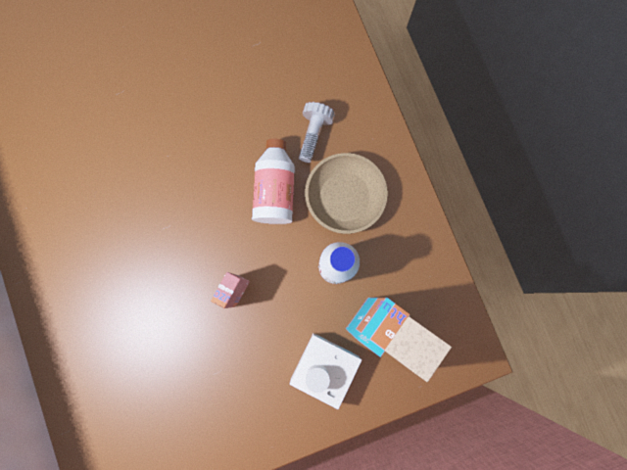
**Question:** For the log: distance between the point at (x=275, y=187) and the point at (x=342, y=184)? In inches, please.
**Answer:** 4.4

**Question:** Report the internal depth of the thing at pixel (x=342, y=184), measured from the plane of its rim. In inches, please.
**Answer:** 1.1

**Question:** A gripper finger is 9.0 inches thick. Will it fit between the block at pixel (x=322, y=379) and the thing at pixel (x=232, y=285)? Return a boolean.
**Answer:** false

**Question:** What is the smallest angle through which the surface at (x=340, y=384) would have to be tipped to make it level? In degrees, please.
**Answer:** 1

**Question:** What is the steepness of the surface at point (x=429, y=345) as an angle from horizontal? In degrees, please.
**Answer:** 11

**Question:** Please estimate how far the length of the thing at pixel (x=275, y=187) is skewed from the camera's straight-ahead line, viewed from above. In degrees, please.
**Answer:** 0

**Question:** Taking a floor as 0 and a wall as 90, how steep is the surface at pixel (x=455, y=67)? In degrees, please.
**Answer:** 90

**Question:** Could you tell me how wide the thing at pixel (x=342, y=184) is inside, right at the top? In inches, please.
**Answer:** 4.4

